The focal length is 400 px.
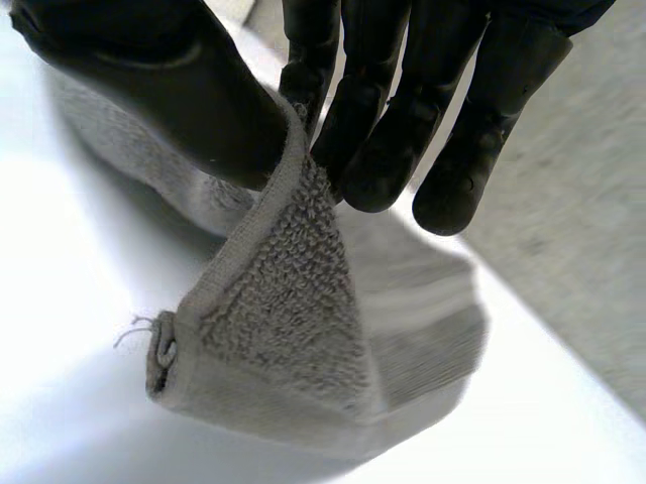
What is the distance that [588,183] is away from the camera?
1.774 ft

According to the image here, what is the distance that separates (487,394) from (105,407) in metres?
0.32

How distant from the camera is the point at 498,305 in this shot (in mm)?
535

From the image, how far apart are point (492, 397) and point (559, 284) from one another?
0.953 ft

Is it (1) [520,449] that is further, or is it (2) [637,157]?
(2) [637,157]

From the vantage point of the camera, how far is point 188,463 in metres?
0.17

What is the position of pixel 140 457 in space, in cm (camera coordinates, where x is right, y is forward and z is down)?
(-7.5, 16.6, 9.2)

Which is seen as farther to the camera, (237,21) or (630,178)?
(237,21)

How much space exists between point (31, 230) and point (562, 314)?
2.065 ft

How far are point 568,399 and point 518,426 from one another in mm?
145

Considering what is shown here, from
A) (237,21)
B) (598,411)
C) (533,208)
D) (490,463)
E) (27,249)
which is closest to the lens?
(27,249)

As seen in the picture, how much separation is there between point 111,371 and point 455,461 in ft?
0.76

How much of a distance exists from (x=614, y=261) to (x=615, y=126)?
17.9 cm

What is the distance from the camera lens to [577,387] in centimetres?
48.7

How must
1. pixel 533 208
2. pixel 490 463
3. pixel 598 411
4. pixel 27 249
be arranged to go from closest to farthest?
pixel 27 249
pixel 490 463
pixel 598 411
pixel 533 208

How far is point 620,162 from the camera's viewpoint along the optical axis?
20.42 inches

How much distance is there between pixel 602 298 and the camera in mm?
540

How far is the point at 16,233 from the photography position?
0.677 feet

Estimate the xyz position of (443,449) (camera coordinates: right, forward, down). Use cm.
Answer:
(8.7, 27.7, 14.8)

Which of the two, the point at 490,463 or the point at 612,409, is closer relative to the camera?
the point at 490,463

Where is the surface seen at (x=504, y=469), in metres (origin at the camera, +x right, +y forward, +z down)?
(0.142, 0.302, 0.177)

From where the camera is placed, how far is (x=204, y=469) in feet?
0.58

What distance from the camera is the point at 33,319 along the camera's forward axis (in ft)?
0.59
